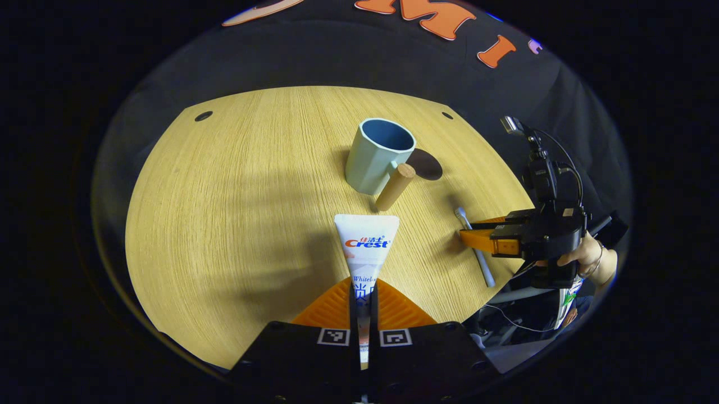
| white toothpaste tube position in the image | column 366, row 238 |
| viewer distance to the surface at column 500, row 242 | 17.7cm |
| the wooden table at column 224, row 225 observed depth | 18.6cm |
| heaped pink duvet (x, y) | heaped pink duvet not found |
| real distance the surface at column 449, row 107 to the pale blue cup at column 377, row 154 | 79.5cm |
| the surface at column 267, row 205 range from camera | 21.8cm |
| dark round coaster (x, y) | column 427, row 164 |
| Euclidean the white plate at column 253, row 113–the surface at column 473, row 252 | not visible |
